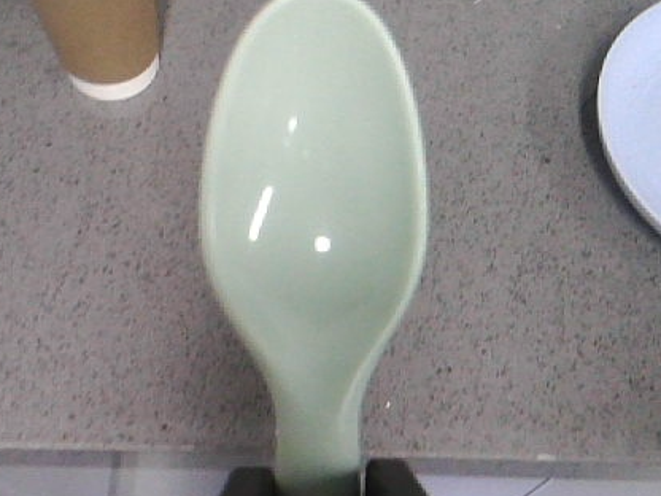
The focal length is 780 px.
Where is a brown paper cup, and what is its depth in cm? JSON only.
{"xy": [97, 15], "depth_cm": 42.8}
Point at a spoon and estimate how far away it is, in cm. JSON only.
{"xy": [312, 170], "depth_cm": 13.4}
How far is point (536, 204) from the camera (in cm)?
47.8
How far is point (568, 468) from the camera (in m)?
0.422
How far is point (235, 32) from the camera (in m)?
0.530
